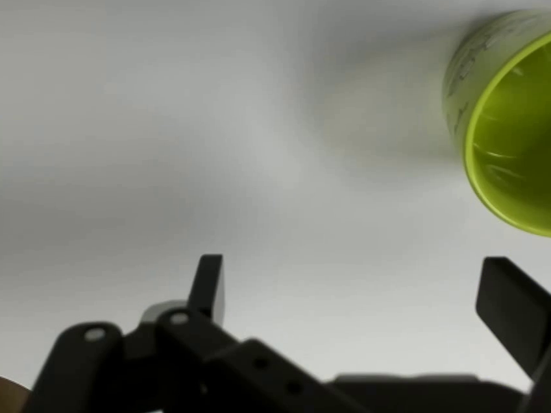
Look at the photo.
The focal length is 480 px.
Q1. What's the depth to the spot at pixel [526, 104]?
A1. 268 mm

Q2. Depth ordering question: the spot at pixel [412, 259] in front of the spot at pixel [398, 69] relative to the camera? (yes/no)
A2. No

Q3. What depth does the camera see the spot at pixel [220, 116] at?
A3. 312 mm

Q4. If you measured straight from the spot at pixel [412, 259] to the spot at pixel [117, 13] with a ruler, what would you get?
A4. 249 mm

Q5. What is the true 3D distance from the spot at pixel [526, 104] to the spot at pixel [220, 116]?
A5. 180 mm

Q6. Straight-line distance, the spot at pixel [398, 69] to the spot at pixel [415, 238]?
A6. 111 mm

Q7. What's the range from the camera to the spot at pixel [4, 49]?
A7. 323 mm

